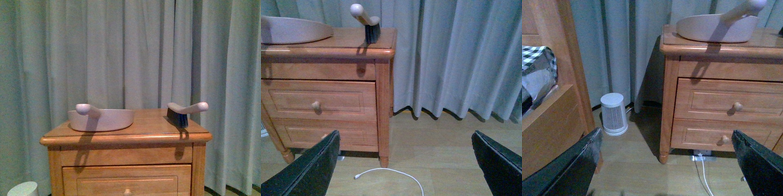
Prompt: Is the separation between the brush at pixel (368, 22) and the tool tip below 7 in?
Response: no

